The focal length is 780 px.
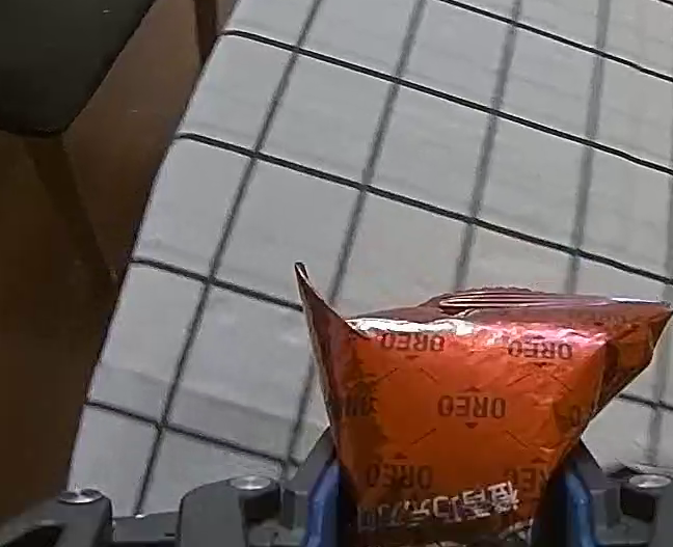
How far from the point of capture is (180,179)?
26.0cm

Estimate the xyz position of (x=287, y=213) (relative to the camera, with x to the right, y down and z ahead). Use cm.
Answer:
(-1.7, -2.0, 26.0)

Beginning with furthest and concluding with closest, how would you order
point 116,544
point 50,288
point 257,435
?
point 50,288, point 257,435, point 116,544

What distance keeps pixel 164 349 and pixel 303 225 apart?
0.203 feet

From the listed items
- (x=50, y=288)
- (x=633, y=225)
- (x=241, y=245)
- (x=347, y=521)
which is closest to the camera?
(x=347, y=521)

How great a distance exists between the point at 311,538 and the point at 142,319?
0.502ft

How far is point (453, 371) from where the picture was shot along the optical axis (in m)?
0.12

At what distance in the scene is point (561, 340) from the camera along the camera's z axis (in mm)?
123

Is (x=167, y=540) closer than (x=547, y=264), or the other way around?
(x=167, y=540)

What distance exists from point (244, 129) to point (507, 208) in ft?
0.32

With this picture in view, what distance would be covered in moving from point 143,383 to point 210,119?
9.6cm

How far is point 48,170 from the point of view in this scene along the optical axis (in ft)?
2.42

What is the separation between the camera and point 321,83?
0.28 meters

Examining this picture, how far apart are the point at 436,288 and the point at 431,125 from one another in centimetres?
6.4

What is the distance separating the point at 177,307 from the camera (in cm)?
24.4

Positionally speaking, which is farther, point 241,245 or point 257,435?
point 241,245

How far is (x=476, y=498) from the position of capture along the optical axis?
0.375ft

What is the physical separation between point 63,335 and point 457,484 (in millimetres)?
956

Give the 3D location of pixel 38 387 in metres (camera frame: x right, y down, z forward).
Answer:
(-0.393, 0.148, 0.961)

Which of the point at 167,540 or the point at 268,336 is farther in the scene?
the point at 268,336

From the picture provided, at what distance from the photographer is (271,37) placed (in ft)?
0.94

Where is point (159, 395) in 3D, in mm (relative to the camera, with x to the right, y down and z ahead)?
(-55, 37, 233)

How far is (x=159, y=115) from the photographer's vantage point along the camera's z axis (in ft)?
3.63
